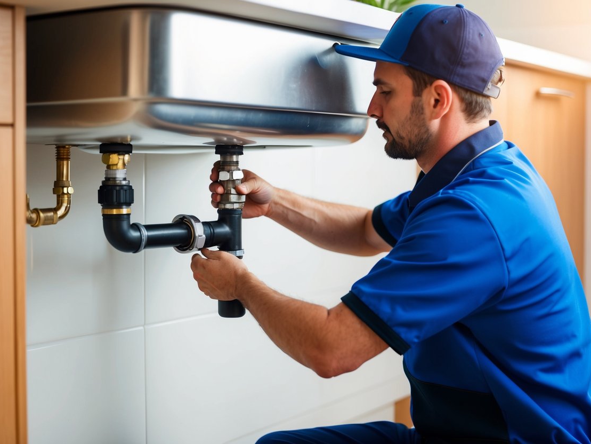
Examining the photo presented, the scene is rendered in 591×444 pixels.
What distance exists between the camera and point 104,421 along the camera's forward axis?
43.7 inches

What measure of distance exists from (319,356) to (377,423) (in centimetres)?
34

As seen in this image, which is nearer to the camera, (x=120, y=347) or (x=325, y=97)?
(x=325, y=97)

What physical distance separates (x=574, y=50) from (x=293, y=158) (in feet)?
3.32

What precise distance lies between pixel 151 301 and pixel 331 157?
1.71 feet

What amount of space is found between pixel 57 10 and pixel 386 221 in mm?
713

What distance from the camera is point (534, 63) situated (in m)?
1.53

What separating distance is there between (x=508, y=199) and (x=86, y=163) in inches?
25.1

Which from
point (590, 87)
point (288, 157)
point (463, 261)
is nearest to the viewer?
point (463, 261)

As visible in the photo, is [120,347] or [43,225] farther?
[120,347]

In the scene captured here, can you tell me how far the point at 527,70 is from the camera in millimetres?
1584

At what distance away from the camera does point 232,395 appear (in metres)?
1.31

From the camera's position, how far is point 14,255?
2.22 feet

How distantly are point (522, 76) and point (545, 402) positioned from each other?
913 mm

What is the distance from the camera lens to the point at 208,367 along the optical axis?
4.17ft

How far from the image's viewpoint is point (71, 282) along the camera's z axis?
1.05 m

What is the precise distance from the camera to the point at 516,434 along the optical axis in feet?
2.87

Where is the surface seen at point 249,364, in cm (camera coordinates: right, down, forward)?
(-9, 28, 134)

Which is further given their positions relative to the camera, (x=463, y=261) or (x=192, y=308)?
(x=192, y=308)

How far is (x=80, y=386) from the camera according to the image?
3.52ft

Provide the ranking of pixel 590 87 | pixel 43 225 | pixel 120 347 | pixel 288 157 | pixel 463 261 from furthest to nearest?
pixel 590 87
pixel 288 157
pixel 120 347
pixel 43 225
pixel 463 261

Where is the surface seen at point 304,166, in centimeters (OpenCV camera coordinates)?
(2, -12, 141)

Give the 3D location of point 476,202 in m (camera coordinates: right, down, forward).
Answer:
(0.22, -0.02, 0.81)
